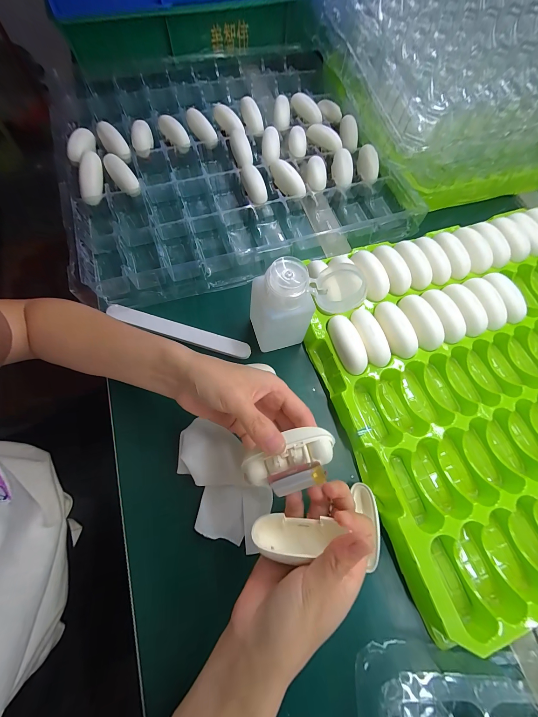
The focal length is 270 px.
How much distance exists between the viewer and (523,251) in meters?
0.344

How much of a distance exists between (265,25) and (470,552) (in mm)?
832

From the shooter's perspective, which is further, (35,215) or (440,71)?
(35,215)

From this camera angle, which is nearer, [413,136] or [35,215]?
[413,136]

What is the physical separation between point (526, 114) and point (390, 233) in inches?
6.84

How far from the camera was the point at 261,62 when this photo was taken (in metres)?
0.483

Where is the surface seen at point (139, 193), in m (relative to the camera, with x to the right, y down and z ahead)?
(-0.176, -0.225, 0.360)

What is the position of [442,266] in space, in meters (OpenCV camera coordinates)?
(0.210, -0.111, 0.322)

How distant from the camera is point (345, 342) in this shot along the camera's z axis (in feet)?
0.905

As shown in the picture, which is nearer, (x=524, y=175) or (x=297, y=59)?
(x=524, y=175)

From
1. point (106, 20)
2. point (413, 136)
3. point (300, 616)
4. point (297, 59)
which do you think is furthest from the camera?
point (297, 59)

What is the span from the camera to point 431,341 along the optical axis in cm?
29.4

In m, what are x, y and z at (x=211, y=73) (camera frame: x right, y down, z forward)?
(-0.102, -0.506, 0.471)

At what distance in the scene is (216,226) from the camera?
364mm

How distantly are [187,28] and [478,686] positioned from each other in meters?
0.898

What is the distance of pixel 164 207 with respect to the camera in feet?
1.238

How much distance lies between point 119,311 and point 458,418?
1.279ft

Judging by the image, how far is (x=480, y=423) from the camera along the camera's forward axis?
0.909 feet

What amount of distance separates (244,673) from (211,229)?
0.425 metres

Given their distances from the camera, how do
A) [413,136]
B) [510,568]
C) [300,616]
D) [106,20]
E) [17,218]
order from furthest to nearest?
[17,218]
[106,20]
[413,136]
[510,568]
[300,616]

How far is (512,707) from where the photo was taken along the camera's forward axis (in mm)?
216

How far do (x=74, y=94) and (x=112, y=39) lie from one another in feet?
0.424

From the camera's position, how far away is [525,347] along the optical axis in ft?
1.087
